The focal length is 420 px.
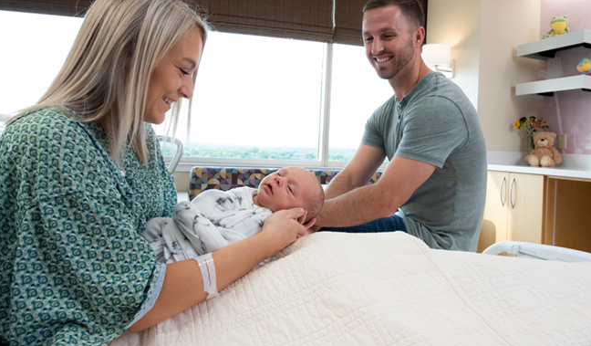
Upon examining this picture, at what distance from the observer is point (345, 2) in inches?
157

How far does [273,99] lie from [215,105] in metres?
0.54

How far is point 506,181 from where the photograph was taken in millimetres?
3301

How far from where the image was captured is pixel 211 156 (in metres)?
3.89

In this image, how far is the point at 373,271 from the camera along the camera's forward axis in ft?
2.80

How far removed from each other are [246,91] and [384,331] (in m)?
3.46

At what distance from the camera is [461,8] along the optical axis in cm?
382

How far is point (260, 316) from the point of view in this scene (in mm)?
816

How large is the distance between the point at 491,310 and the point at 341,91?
358 cm

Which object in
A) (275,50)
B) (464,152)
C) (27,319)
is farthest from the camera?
(275,50)

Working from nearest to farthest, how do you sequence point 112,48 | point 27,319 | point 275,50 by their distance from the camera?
point 27,319 < point 112,48 < point 275,50

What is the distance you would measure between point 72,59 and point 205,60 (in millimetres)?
3035

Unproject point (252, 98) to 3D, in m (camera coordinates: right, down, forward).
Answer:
(-0.40, -0.70, 3.98)

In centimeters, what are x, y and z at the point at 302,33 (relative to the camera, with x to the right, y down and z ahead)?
(7, -129, 391)

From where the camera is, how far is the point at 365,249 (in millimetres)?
910

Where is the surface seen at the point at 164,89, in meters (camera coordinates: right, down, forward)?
(-0.28, -0.18, 0.94)

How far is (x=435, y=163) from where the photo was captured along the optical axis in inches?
57.7

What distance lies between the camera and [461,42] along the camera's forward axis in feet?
12.7

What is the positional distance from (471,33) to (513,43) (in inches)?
16.1

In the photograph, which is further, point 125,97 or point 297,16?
point 297,16

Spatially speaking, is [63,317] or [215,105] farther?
[215,105]

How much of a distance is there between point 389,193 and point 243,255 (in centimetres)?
74

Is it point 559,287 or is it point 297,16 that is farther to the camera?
point 297,16
